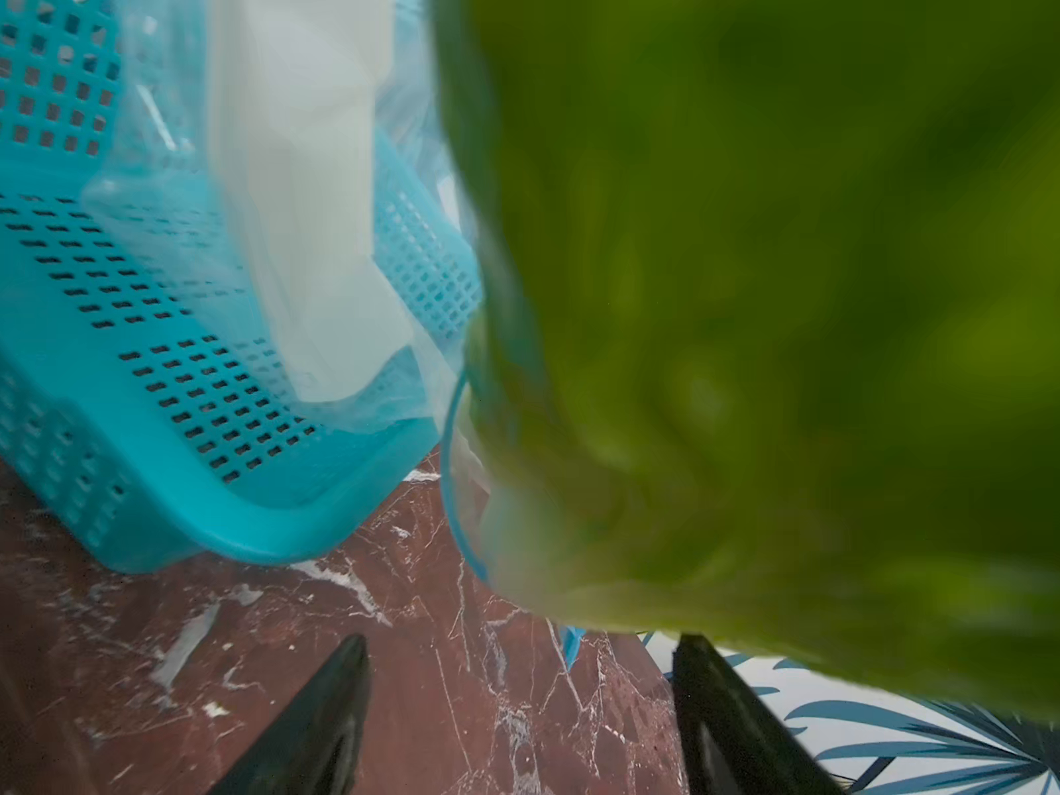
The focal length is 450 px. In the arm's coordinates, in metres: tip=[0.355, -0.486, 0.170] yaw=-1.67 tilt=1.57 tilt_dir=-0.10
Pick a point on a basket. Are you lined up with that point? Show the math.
Basket: at (123, 407)
Where the gripper would land, going straight down: (522, 647)
Error right in the picture ≈ -0.091 m
Error up in the picture ≈ 0.029 m
Picture right, in the arm's axes = (cos(yaw), sin(yaw)) = (cos(-1.67), sin(-1.67)) = (-0.099, -0.995)
Picture up, in the arm's axes = (-sin(yaw), cos(yaw)) = (0.995, -0.099)
Move = error right × picture right + error up × picture up = -0.091 × (-0.099, -0.995) + 0.029 × (0.995, -0.099) = (0.038, 0.088) m
Target = tip + move = (0.355, -0.486) + (0.038, 0.088) = (0.393, -0.398) m
Distance to move = √(0.038² + 0.088²) = 0.096 m
Lined up (within 0.02 m)? 0.096 ≥ 0.02, so no
